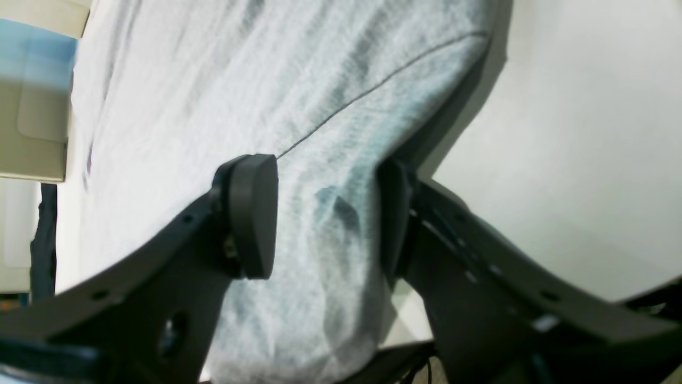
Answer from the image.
Input: the camera and the surface at (585, 235) less than 10 centimetres apart? Write 1 for yes and 0 for no.
Output: 1
Input: the camera and the surface at (642, 174) less than 3 centimetres apart? Write 1 for yes and 0 for no.
Output: 0
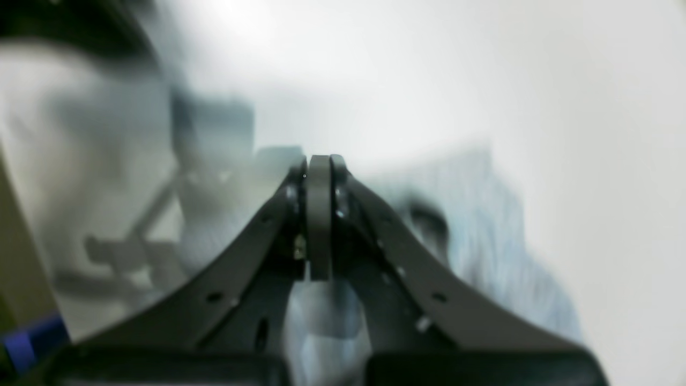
Input: the camera and the surface at (247, 98) less than 9 centimetres apart? Write 1 for yes and 0 for no.
Output: 0
Input: the camera and the surface at (46, 268) less than 10 centimetres apart? Write 1 for yes and 0 for no.
Output: 0
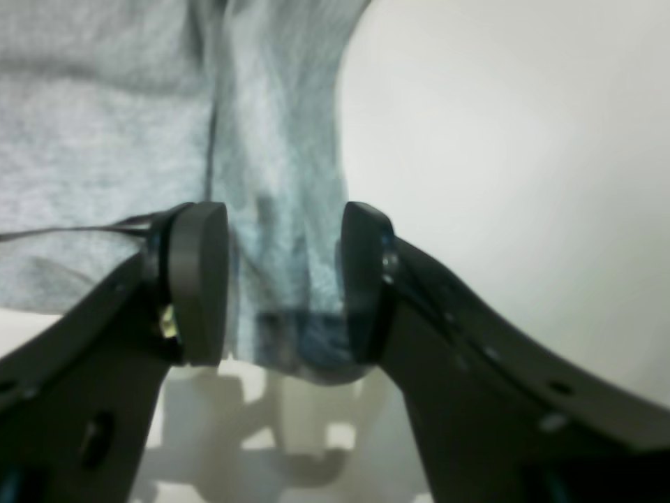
Input: the camera and the surface at (288, 483) less than 20 centimetres apart? Write 1 for yes and 0 for no.
Output: 1
Input: the camera and the surface at (29, 292) less than 5.9 centimetres apart? Write 1 for yes and 0 for no.
Output: 0
